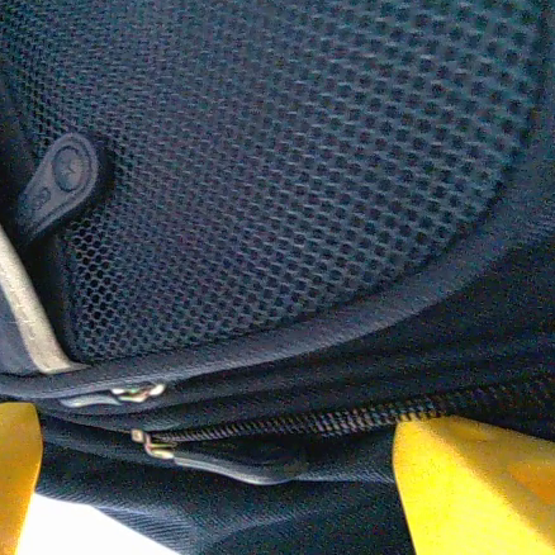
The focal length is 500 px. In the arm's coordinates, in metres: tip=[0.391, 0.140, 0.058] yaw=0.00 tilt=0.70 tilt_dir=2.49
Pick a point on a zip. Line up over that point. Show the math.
Zip: at (222, 447)
Going straight down, the gripper lands at: (217, 429)
Error right in the picture ≈ -0.001 m
Error up in the picture ≈ -0.004 m
Picture right, in the arm's axes = (cos(yaw), sin(yaw)) = (cos(0.00), sin(0.00)) = (1.000, 0.000)
Picture up, in the arm's axes = (-sin(yaw), cos(yaw)) = (0.000, 1.000)
Move = error right × picture right + error up × picture up = -0.001 × (1.000, 0.000) + (-0.004) × (0.000, 1.000) = (-0.001, -0.004) m
Target = tip + move = (0.391, 0.140) + (-0.001, -0.004) = (0.390, 0.136) m
Distance to move = √((-0.001)² + (-0.004)²) = 0.004 m
Lined up to begin with (within 0.02 m)? 0.004 < 0.02, so yes
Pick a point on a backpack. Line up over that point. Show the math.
Backpack: at (247, 209)
Going straight down, the gripper lands at: (217, 429)
Error right in the picture ≈ 0.011 m
Error up in the picture ≈ 0.041 m
Picture right, in the arm's axes = (cos(yaw), sin(yaw)) = (cos(0.00), sin(0.00)) = (1.000, 0.000)
Picture up, in the arm's axes = (-sin(yaw), cos(yaw)) = (0.000, 1.000)
Move = error right × picture right + error up × picture up = 0.011 × (1.000, 0.000) + 0.041 × (0.000, 1.000) = (0.011, 0.041) m
Target = tip + move = (0.391, 0.140) + (0.011, 0.041) = (0.402, 0.181) m
Distance to move = √(0.011² + 0.041²) = 0.042 m
Lined up to begin with (within 0.02 m)? 0.042 ≥ 0.02, so no
